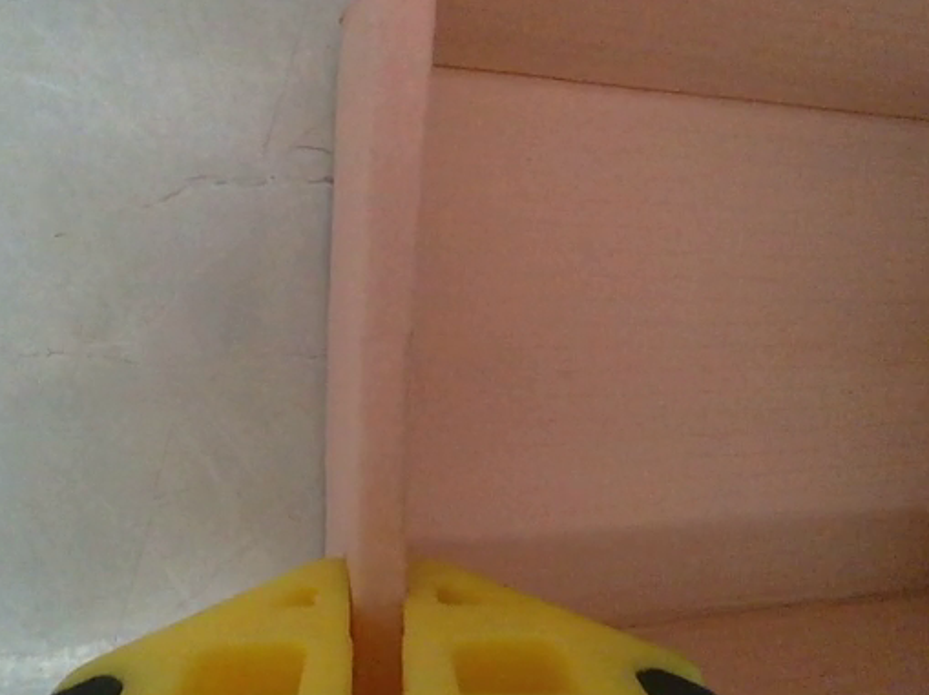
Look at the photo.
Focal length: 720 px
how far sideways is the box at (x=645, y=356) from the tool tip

Right: 4.7 cm.

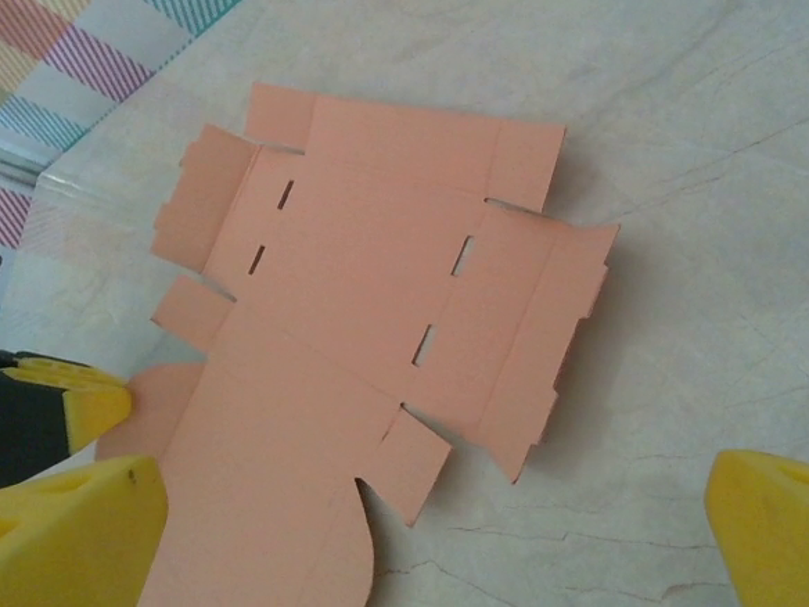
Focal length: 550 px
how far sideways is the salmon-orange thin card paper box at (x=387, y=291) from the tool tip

Left: 2.1 cm.

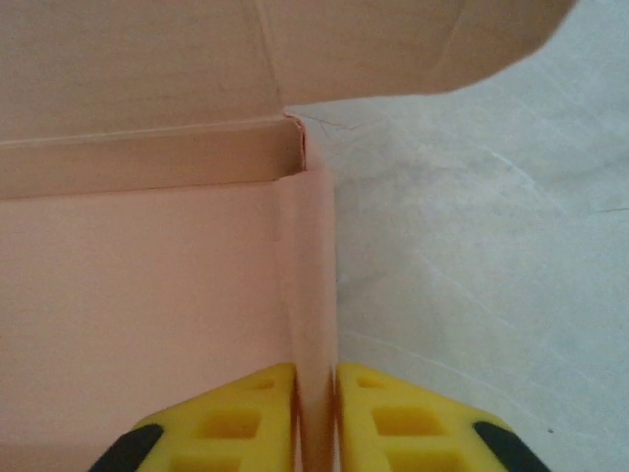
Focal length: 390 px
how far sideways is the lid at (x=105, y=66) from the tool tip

Left: 6.0 cm.

